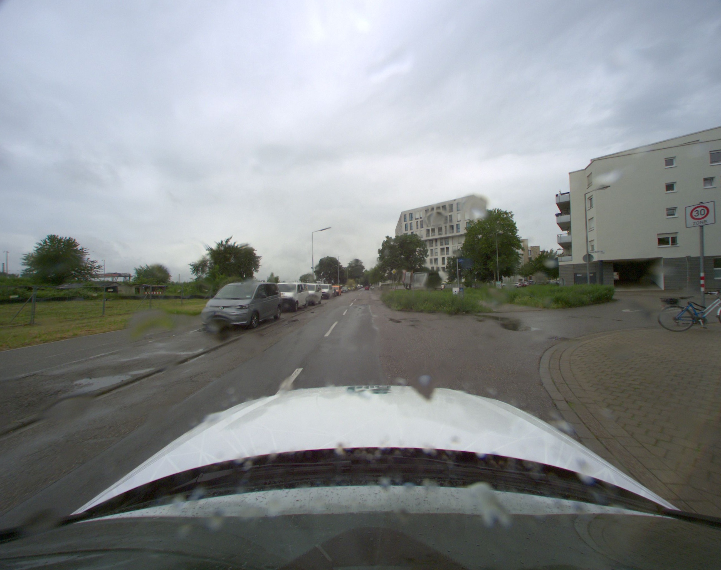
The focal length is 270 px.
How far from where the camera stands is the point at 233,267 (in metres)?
52.3

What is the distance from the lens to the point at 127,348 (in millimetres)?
7592

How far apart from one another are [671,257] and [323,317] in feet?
130

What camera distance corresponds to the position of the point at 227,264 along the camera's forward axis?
5364 cm

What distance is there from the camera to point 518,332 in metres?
8.21

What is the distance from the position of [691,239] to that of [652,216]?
13.7 ft

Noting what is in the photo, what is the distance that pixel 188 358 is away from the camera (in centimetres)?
647

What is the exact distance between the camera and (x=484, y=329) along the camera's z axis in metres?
8.90

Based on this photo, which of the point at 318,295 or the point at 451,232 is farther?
the point at 451,232

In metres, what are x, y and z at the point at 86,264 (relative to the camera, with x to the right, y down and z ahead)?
(-66.09, -4.37, 63.89)

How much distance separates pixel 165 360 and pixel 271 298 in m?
6.79

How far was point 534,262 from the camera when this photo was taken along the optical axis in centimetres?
4423

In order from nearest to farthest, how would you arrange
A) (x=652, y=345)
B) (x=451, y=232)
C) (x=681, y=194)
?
(x=652, y=345) → (x=681, y=194) → (x=451, y=232)

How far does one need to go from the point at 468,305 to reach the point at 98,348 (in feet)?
47.7

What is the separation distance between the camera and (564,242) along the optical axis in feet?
122

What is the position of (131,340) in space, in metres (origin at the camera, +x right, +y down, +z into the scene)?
(-7.42, 1.79, 8.54)

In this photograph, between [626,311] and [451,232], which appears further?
[451,232]

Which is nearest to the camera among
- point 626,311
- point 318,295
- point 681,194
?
point 626,311

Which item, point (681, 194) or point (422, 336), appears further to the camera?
point (681, 194)

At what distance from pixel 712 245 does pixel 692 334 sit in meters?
36.2

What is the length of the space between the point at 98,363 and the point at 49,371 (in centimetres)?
72

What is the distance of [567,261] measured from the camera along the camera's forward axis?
36342mm

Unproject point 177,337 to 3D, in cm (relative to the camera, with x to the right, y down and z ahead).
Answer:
(-631, 180, 905)
